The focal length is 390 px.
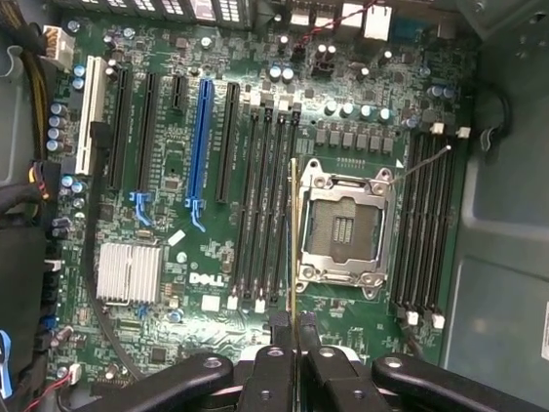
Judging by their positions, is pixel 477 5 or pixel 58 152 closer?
pixel 477 5

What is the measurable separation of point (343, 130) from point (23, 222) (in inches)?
9.38

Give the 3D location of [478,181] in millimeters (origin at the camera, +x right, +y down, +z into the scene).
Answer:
(155, -19, 289)

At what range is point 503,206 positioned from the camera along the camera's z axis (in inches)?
10.03

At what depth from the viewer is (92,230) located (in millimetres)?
290

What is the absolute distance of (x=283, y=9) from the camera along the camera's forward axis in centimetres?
28.3

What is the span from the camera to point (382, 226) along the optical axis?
0.973 ft

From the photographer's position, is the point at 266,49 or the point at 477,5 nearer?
the point at 477,5

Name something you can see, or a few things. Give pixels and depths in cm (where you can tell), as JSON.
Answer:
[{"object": "open processor socket", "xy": [345, 223], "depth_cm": 29.7}, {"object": "motherboard", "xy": [208, 249], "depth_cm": 29.7}, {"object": "ram", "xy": [292, 241]}]

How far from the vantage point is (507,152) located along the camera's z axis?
257 mm

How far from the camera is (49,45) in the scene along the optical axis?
0.26 m

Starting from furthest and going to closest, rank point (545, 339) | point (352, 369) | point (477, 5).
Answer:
point (477, 5) → point (545, 339) → point (352, 369)

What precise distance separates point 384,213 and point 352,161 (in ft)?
0.15

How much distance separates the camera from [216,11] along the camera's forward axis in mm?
268

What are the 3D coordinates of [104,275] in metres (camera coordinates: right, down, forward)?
(-0.127, 0.052, 0.286)

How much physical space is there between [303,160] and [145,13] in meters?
0.16

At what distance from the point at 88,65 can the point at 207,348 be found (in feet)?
0.75

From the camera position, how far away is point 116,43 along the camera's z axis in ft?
0.95
